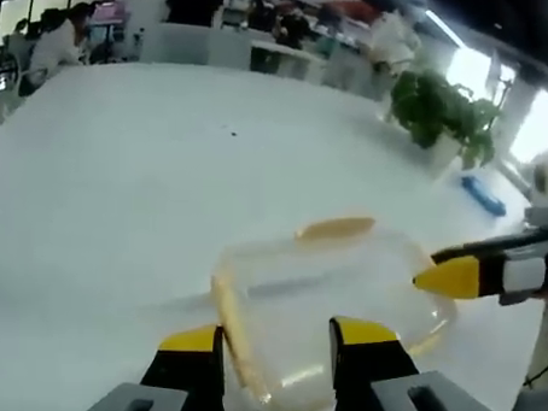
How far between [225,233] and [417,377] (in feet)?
0.717

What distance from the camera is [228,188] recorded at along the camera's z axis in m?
0.309

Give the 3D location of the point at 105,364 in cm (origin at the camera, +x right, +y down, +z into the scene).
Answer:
(-11.7, 10.9, 12.3)

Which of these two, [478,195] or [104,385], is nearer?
[104,385]

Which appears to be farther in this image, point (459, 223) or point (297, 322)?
point (459, 223)

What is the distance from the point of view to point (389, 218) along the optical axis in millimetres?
357

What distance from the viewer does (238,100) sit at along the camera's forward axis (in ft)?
1.944

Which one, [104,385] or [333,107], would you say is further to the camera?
[333,107]

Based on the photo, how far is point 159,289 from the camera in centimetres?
18.4

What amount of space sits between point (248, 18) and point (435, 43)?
3.437m

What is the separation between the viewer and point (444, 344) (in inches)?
7.87

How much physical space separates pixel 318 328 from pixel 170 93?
578 millimetres

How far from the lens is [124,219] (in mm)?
227

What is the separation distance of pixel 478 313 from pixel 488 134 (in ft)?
1.893

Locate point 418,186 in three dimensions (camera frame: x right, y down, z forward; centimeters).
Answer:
(31.3, -4.3, 49.5)

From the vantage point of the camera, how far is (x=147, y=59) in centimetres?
70.4

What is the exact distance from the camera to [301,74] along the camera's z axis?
2383mm
